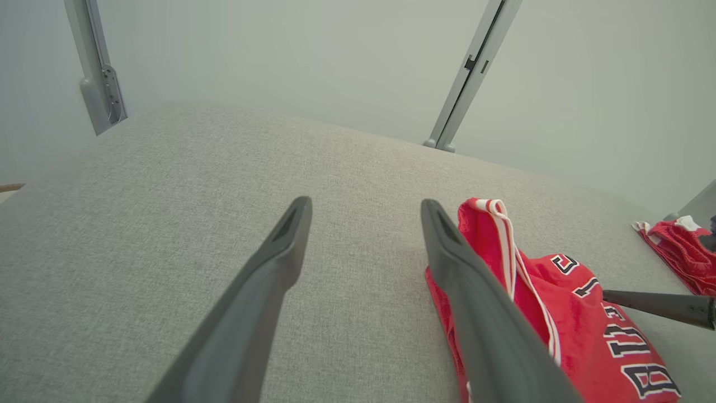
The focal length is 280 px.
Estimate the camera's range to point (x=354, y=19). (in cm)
67.5
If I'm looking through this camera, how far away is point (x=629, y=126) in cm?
80.7
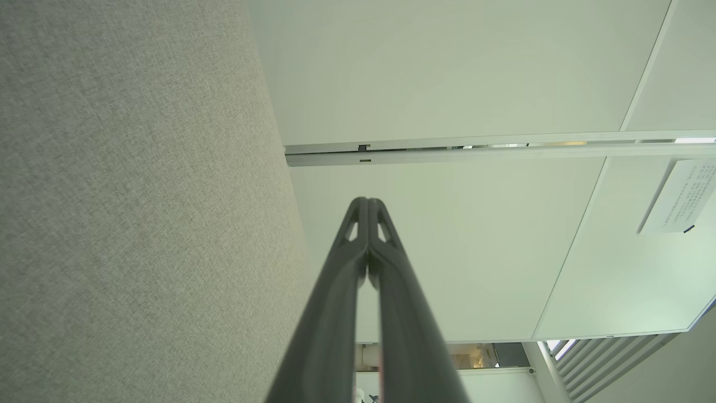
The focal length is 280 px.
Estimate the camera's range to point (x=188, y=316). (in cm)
21.3
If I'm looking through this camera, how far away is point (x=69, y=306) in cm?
13.1
